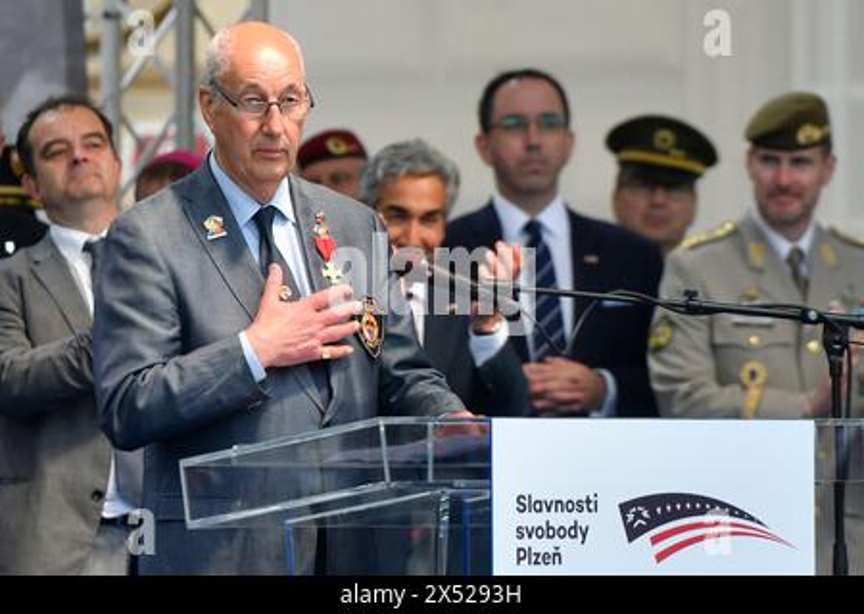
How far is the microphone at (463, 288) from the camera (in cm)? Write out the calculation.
Edge pixels: (429, 289), (518, 289)
Real size across the view ~ 18.5 cm
Size in the image = 518 - 429 = 89 px
Focal length ~ 3860 px
Depth = focal length * real size / size in the image = 3860 * 18.5 / 89 = 802.4 cm
